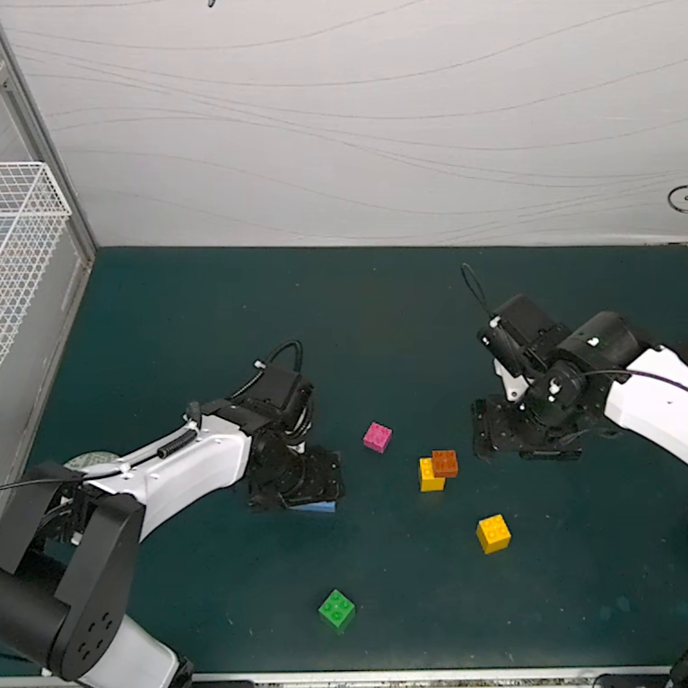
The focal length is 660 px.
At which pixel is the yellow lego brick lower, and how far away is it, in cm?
(493, 533), 85.6 cm
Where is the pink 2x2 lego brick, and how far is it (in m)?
(378, 437), 0.962 m
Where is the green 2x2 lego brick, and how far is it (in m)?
(336, 610), 0.793 m
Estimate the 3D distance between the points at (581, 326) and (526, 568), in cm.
42.9
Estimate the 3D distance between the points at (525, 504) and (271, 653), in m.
0.39
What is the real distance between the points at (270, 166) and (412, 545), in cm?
66.0
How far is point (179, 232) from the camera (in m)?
1.22
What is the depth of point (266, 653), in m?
0.80
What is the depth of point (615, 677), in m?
0.77
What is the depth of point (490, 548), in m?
0.86
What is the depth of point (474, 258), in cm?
121.3
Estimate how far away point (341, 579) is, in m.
0.87
